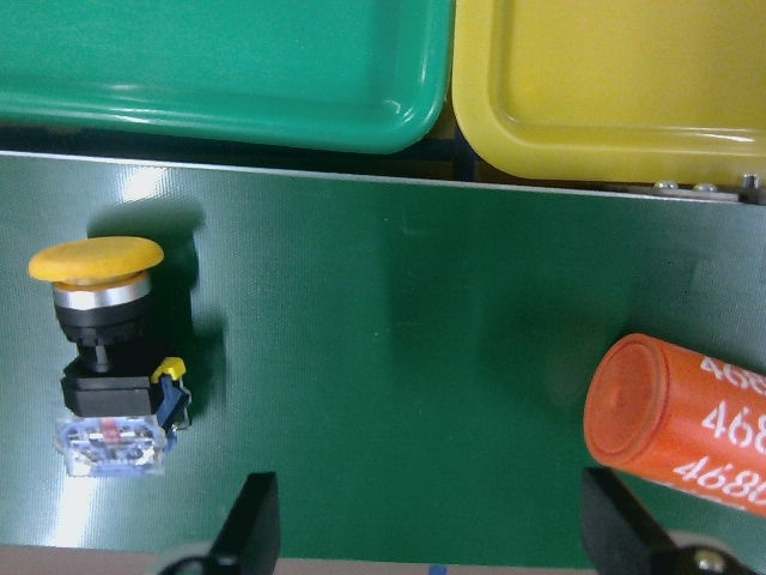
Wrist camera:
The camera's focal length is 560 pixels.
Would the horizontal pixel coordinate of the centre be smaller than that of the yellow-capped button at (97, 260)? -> no
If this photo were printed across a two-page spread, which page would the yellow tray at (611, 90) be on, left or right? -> right
